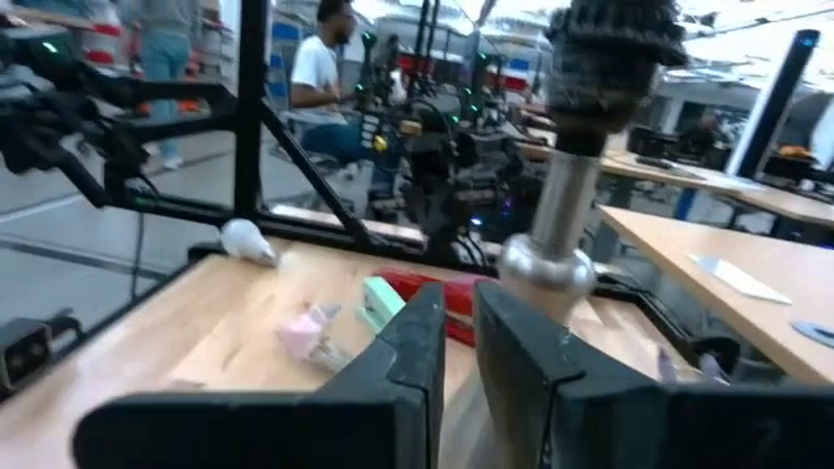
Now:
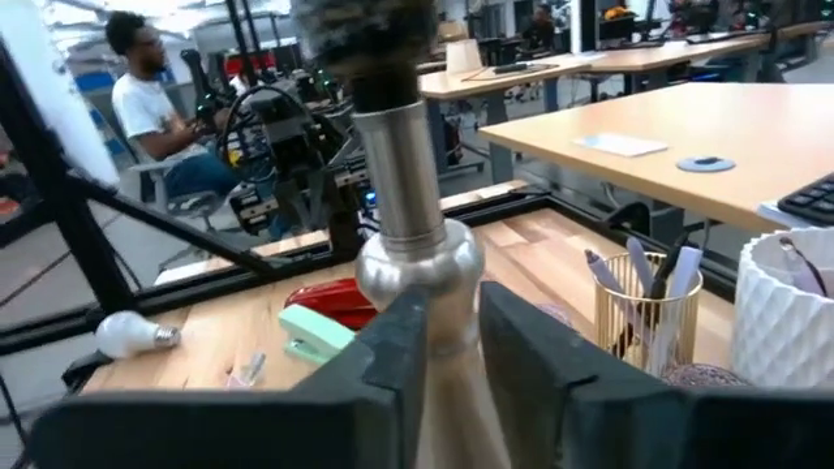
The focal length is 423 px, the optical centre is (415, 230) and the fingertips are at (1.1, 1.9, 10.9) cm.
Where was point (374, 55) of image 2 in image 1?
[582, 119]
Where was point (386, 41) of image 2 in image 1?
[599, 114]
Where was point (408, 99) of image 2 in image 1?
[596, 154]
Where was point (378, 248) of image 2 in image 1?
[521, 242]
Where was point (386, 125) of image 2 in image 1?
[571, 169]
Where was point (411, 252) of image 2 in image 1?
[545, 253]
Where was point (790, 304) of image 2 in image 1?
out of view
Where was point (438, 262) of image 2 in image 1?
[560, 268]
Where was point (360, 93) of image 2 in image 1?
[564, 142]
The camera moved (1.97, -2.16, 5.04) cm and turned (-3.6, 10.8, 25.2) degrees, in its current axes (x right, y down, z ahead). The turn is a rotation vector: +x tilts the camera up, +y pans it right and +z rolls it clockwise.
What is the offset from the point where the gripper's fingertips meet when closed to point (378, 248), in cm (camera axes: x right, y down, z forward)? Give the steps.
Same point in image 1: (521, 242)
Lens distortion: small
With the camera's turn undone = (521, 242) rotated by (3.6, -10.8, -25.2) degrees = (431, 188)
Shift in y = 188 − 248 = -60 px
Pixels from centre = 188 − 230 = -42 px
Depth = (focal length × move down − pixels from centre × move ahead) ÷ shift = (423 × (-2.16) − (-42) × 5.04) ÷ (-60) = (-913.68 − (-211.68)) ÷ (-60) = -702 ÷ (-60) = 11.7 cm
Right of the camera = (x − centre x) × depth ÷ focal length = (378 − 415) × 11.7 ÷ 423 = -1.0 cm
Down from the camera = (y − centre y) × depth ÷ focal length = (248 − 230) × 11.7 ÷ 423 = 0.5 cm
Offset = (right, down, depth) − fingertips = (-1.0, 0.5, 11.7) − (1.1, 1.9, 10.9) = (-2.1, -1.4, 0.8) cm
Between the fingers? maybe
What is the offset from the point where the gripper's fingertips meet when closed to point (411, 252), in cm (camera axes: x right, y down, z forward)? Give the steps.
Same point in image 1: (545, 253)
Lens distortion: small
With the camera's turn undone = (545, 253) rotated by (3.6, -10.8, -25.2) degrees = (456, 188)
Shift in y = 188 − 252 = -64 px
Pixels from centre = 188 − 230 = -42 px
Depth = (focal length × move down − pixels from centre × move ahead) ÷ shift = (423 × (-2.16) − (-42) × 5.04) ÷ (-64) = (-913.68 − (-211.68)) ÷ (-64) = -702 ÷ (-64) = 11.0 cm
Right of the camera = (x − centre x) × depth ÷ focal length = (411 − 415) × 11.0 ÷ 423 = -0.1 cm
Down from the camera = (y − centre y) × depth ÷ focal length = (252 − 230) × 11.0 ÷ 423 = 0.6 cm
Offset = (right, down, depth) − fingertips = (-0.1, 0.6, 11.0) − (1.1, 1.9, 10.9) = (-1.2, -1.3, 0.1) cm
Between the fingers? maybe
